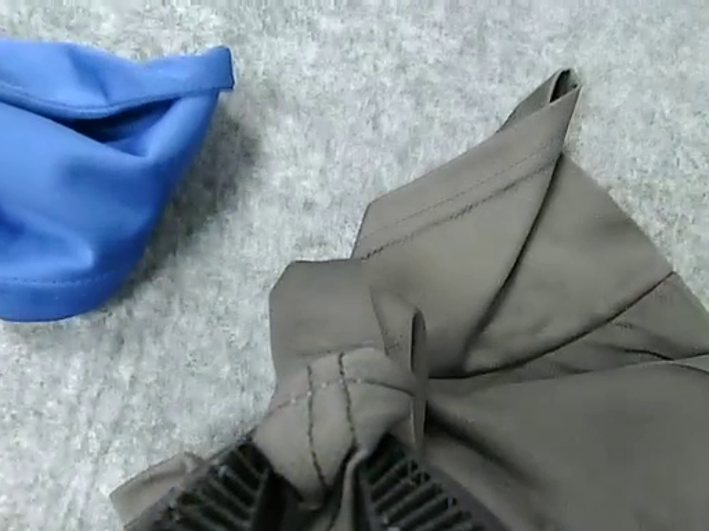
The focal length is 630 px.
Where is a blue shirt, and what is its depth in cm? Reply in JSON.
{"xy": [51, 158], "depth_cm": 17.9}
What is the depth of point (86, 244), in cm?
19.1
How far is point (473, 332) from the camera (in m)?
0.211
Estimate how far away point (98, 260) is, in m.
0.194
